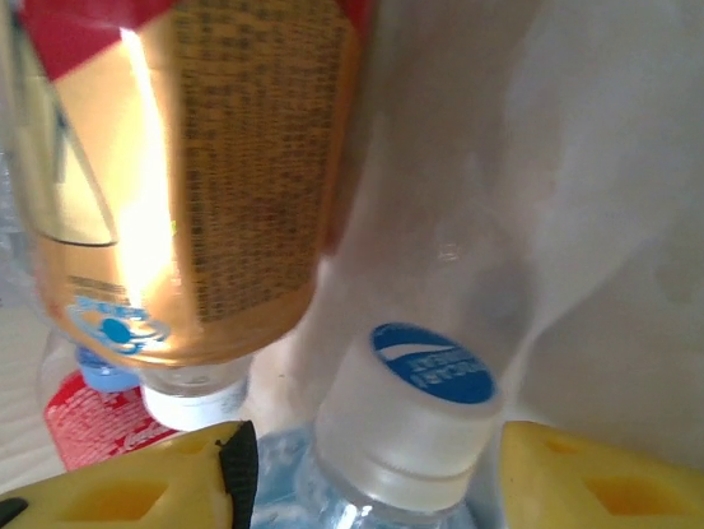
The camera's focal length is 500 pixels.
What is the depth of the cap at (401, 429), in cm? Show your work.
Physical span ≈ 3.3 cm
Opposite edges: (371, 498), (444, 336)
Apparent span = √((444 - 371)² + (498 - 336)²) = 178 px
Distance from the camera = focal length · physical span / apparent span = 500 · 3.3 / 178 = 9.3 cm
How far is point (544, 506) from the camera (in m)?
0.07
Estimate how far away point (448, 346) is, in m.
0.10
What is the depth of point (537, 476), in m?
0.07
